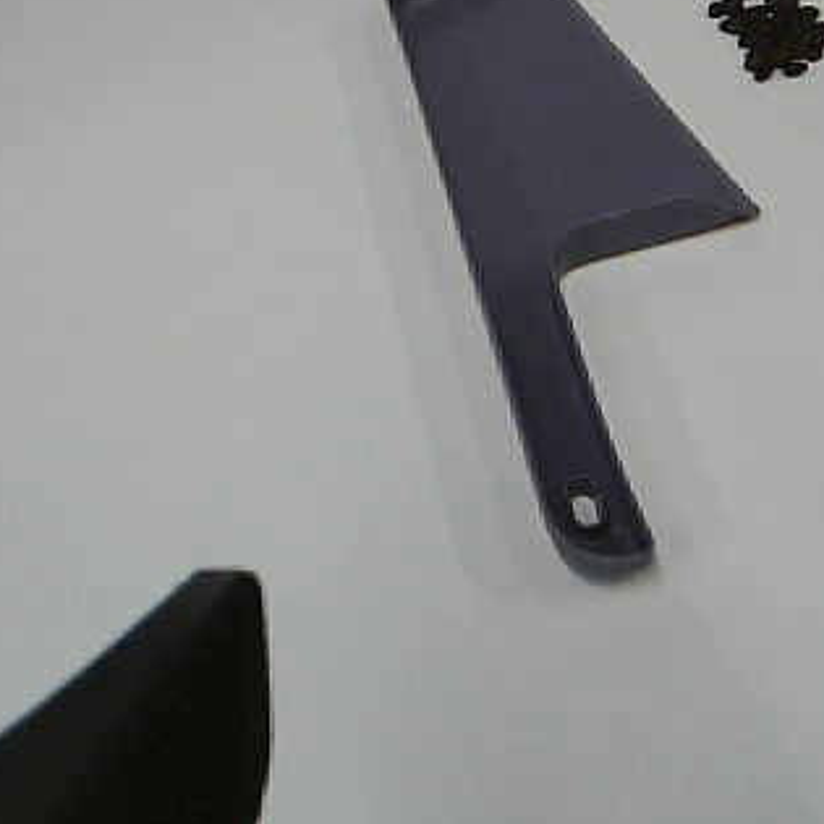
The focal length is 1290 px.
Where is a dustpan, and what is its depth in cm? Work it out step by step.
Location: (555, 171)
Edges: (472, 279), (745, 196)
Size in pixels = √((745 − 472)² + (279 − 196)²) = 285 px
Real size ≈ 11.5 cm
Distance from the camera = focal length × real size / size in pixels = 1290 × 11.5 / 285 = 52.1 cm
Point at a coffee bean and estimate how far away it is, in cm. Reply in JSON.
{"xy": [778, 35], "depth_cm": 58.8}
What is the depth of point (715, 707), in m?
0.38
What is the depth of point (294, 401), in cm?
47.2
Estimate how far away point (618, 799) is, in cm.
36.5
